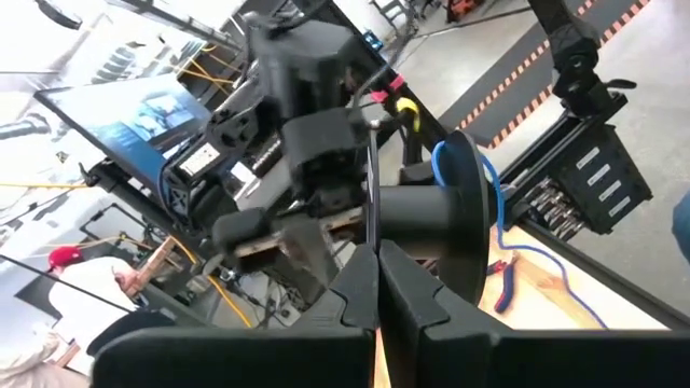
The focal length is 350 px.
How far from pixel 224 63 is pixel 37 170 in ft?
8.597

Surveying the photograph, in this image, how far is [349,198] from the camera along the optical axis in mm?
279

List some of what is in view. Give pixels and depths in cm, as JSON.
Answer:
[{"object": "red-handled pliers", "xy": [508, 286], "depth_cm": 50.6}, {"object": "black spool", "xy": [458, 229], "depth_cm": 13.4}]

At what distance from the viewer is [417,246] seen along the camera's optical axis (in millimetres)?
135

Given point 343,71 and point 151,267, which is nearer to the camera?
point 343,71

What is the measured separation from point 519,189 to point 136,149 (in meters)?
0.875

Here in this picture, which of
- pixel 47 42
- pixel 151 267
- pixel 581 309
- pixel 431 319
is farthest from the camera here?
pixel 47 42

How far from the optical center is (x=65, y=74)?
12.782 feet

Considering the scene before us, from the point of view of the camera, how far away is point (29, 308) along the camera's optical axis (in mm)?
3923

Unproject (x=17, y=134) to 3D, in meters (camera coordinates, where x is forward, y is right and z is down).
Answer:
(3.862, -3.690, -0.707)

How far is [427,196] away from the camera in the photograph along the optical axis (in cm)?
13.7

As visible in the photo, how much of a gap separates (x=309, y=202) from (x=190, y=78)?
5162mm

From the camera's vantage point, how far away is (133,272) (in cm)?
258.1

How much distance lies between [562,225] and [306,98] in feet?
1.980

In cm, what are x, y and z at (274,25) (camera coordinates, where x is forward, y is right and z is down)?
(27.4, -5.8, -13.6)

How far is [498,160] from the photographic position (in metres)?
2.001

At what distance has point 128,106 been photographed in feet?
3.219

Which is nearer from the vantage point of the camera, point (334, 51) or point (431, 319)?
point (431, 319)
